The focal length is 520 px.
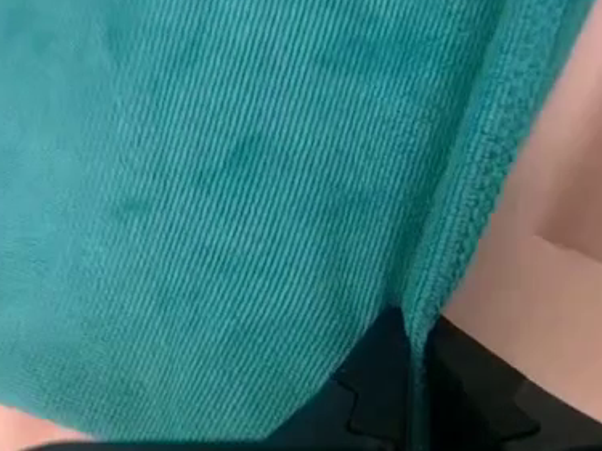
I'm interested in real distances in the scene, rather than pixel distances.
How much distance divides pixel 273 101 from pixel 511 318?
0.214 feet

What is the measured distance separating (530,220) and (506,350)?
0.089 ft

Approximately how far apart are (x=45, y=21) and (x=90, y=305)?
2.35 inches

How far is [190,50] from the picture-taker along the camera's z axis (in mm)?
110

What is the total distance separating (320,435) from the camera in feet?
0.191

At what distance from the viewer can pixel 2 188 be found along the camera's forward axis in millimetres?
122

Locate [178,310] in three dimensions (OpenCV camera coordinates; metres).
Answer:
(-0.026, 0.019, 0.118)

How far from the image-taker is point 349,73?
10.5 cm

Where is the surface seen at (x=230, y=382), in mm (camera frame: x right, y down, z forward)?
(-15, 35, 118)

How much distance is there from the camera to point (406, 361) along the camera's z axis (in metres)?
0.080

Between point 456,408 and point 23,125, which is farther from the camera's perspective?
point 23,125

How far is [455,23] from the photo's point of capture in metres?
0.098

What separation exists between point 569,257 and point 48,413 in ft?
0.396

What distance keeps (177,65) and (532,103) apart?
0.232 feet

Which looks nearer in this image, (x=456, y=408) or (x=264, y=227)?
(x=456, y=408)

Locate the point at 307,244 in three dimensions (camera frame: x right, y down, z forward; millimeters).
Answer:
(2, 4, 111)

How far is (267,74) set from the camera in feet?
0.354

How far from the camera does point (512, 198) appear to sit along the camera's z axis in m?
0.097

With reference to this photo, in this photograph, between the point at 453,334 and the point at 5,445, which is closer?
the point at 453,334

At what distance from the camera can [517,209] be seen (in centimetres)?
9.7
